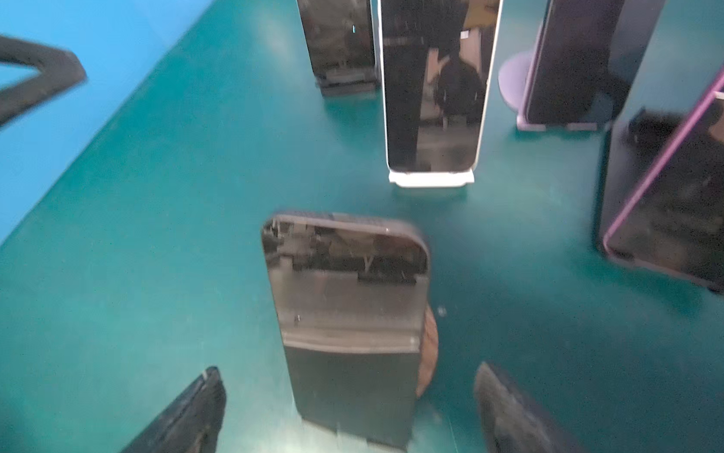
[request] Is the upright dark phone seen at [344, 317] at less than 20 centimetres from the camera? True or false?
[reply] true
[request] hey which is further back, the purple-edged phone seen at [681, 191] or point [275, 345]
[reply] point [275, 345]
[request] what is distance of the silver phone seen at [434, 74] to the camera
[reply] ~20.0 centimetres
